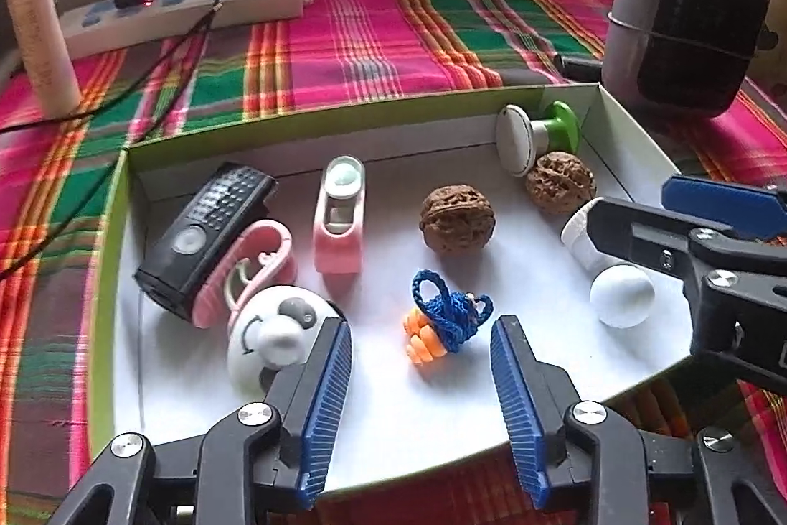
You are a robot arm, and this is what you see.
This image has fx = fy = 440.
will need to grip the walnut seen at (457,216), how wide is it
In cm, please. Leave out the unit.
2.9

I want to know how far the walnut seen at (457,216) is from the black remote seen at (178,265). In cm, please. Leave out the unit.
10.4

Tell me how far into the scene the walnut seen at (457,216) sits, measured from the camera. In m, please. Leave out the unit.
0.166

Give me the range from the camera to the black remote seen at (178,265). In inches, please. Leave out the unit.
5.5

